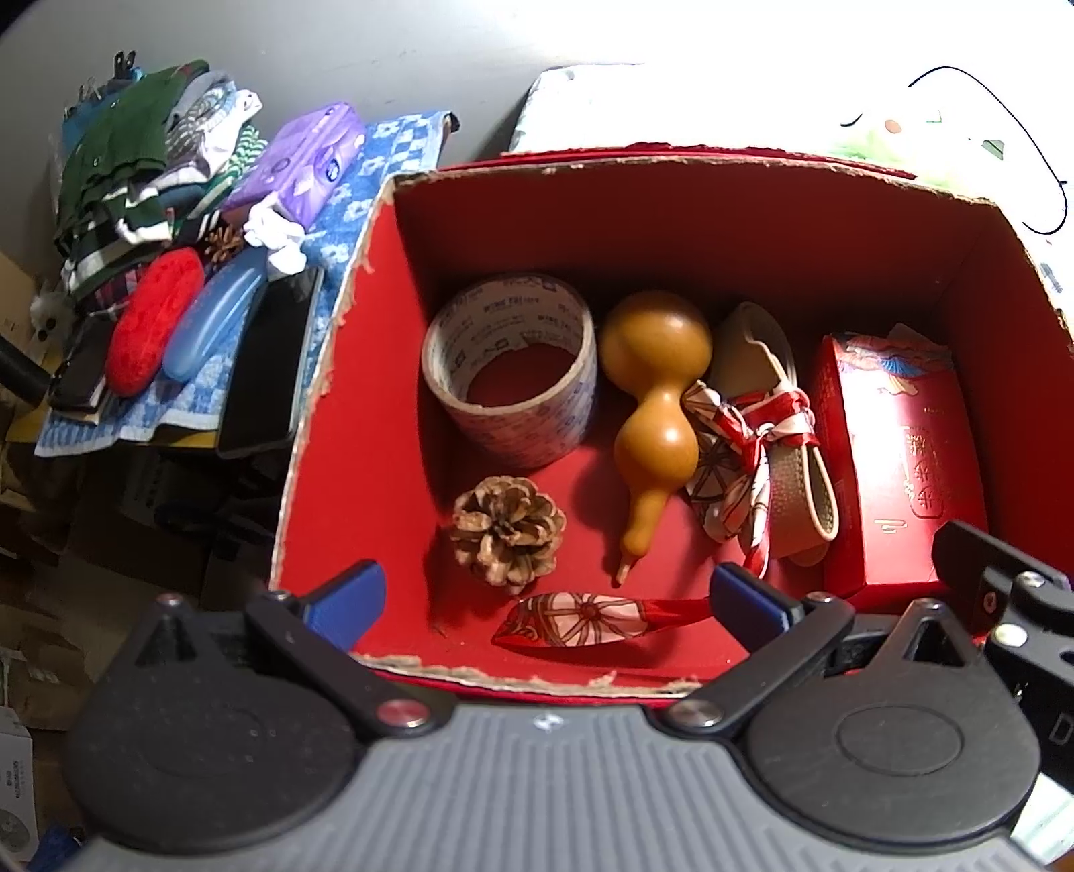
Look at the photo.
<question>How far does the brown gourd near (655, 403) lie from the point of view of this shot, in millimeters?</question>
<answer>233</answer>
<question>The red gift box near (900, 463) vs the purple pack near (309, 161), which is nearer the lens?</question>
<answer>red gift box</answer>
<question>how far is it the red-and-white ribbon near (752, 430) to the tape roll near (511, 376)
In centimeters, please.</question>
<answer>13.9</answer>
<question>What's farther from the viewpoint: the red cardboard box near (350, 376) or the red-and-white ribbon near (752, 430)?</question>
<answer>red-and-white ribbon</answer>
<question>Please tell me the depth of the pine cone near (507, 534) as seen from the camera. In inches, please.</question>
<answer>8.2</answer>
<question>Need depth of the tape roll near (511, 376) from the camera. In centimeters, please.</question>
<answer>28.8</answer>
